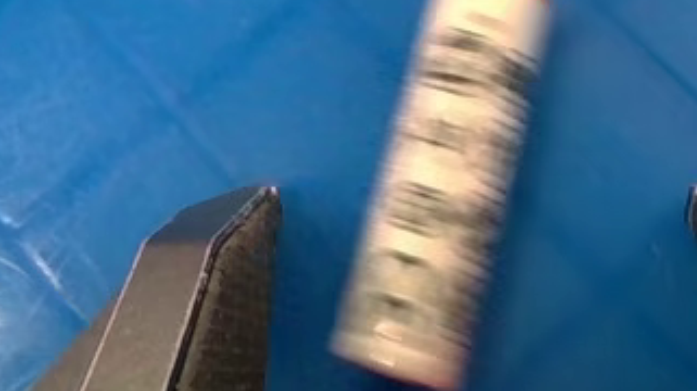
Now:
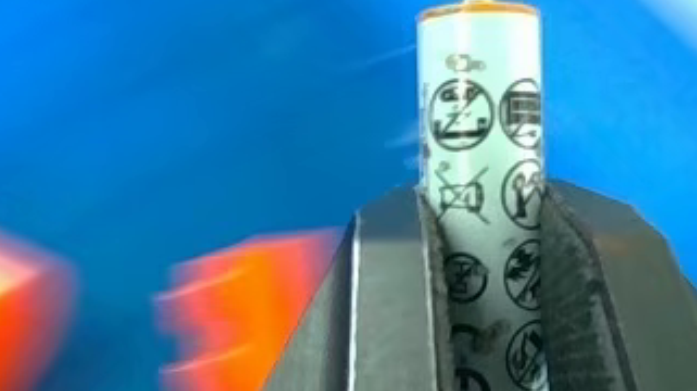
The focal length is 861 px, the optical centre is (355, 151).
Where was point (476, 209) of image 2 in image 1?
moved
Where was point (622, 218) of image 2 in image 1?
on the gripper
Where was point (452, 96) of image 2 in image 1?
moved
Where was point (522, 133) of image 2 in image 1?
moved
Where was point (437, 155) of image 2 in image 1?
moved
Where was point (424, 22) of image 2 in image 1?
moved
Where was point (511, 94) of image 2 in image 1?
moved
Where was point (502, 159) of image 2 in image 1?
moved
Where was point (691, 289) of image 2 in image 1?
on the gripper
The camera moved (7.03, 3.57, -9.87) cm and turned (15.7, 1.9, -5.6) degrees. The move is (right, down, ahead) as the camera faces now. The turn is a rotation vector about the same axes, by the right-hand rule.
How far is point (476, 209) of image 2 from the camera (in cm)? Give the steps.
Match in image 1: it moved, so can't triangulate
Depth: about 9.2 cm
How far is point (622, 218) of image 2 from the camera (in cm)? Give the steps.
Match in image 1: it moves with the camera, so can't triangulate
Depth: about 8.1 cm
